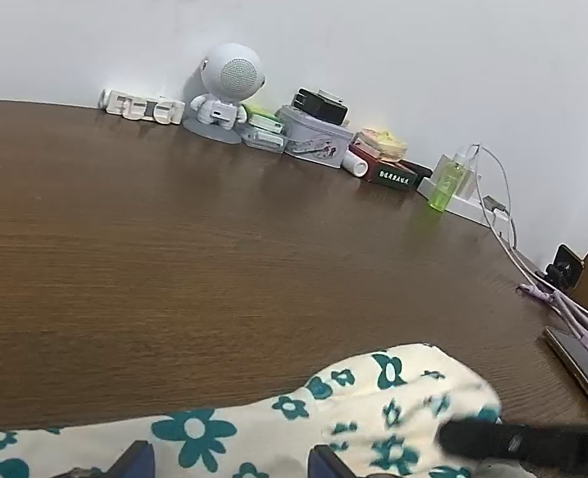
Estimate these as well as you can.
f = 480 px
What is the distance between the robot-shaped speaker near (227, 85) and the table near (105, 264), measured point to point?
Around 39.8 centimeters.
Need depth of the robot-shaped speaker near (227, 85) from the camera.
59.5 centimeters.
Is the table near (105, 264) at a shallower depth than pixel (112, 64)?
Yes
